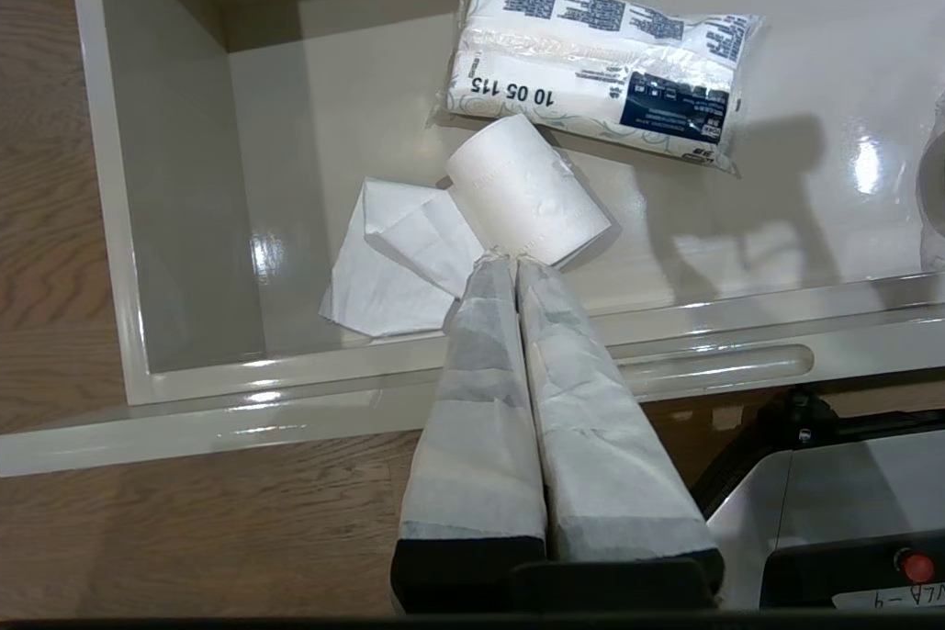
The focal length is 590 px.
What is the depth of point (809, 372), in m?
0.225
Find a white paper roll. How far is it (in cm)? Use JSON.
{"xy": [528, 208], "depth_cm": 39.1}
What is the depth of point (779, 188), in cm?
42.7
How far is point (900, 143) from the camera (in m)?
0.418
